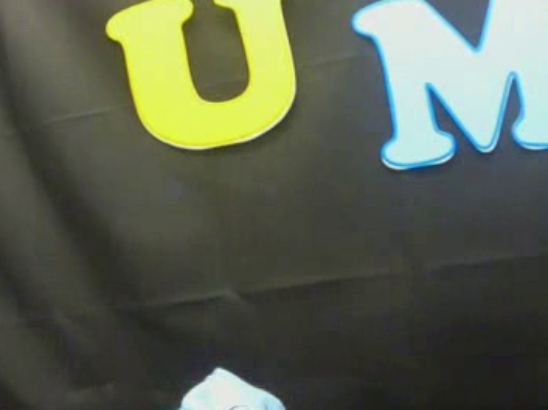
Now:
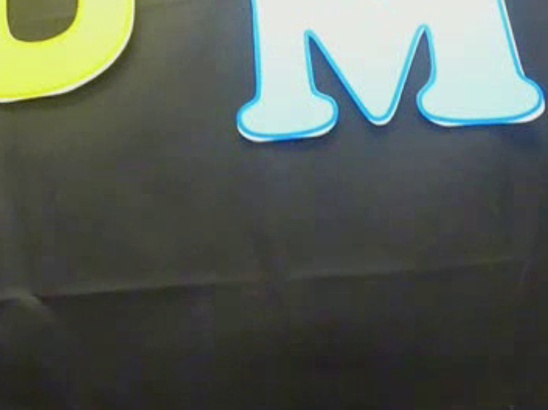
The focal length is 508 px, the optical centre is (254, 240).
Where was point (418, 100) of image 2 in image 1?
[513, 131]
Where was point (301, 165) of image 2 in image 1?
[432, 185]
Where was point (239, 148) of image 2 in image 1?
[385, 175]
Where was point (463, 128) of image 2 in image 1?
out of view
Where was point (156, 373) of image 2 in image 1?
[334, 344]
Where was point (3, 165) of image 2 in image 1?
[208, 197]
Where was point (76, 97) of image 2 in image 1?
[258, 142]
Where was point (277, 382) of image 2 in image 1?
[424, 347]
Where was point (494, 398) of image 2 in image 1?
out of view
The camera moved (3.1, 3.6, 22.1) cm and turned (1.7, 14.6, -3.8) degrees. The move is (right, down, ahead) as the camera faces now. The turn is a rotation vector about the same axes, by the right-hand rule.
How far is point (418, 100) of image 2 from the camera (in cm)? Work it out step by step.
In image 1: (513, 131)
Lens distortion: too large to triangulate
Depth ≈ 52.9 cm
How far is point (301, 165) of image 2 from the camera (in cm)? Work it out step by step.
In image 1: (432, 185)
Lens distortion: too large to triangulate
Depth ≈ 55.8 cm
